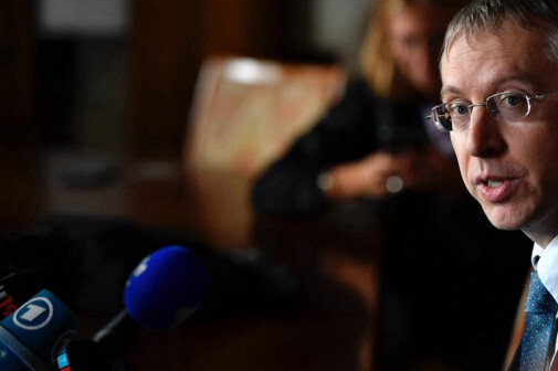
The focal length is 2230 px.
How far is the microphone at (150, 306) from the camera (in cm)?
213.7
